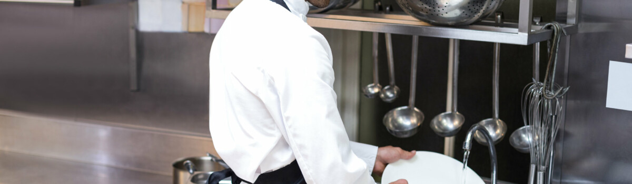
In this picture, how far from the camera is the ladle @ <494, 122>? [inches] About 86.2 inches
